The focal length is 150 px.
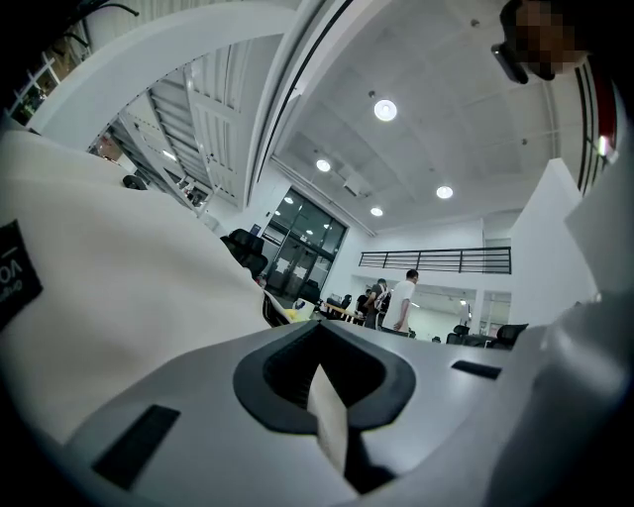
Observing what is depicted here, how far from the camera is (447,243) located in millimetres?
4309

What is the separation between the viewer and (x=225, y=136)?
2.146 metres

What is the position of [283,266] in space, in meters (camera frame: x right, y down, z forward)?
(-1.355, 0.734, 5.986)

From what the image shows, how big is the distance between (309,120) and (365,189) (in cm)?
352.2

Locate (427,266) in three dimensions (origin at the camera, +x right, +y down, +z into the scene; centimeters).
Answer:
(383.2, 62.6, 448.7)

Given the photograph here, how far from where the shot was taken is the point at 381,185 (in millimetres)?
5506

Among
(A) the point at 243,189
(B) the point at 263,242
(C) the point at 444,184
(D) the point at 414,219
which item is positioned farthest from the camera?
(D) the point at 414,219

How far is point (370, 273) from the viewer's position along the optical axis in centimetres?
627.4

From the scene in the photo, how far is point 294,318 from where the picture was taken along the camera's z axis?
1.529 ft

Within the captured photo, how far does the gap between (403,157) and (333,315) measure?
5.335 metres

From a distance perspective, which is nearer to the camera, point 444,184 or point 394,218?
point 444,184

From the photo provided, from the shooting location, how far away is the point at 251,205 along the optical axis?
5.253 metres

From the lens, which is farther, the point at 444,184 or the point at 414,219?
the point at 414,219

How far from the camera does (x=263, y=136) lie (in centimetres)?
197.4

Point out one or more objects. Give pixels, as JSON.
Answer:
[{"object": "backpack", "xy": [385, 303]}]

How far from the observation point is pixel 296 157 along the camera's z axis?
5.881 meters

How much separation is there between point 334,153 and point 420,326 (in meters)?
8.180

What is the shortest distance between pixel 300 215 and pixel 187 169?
5.028 metres
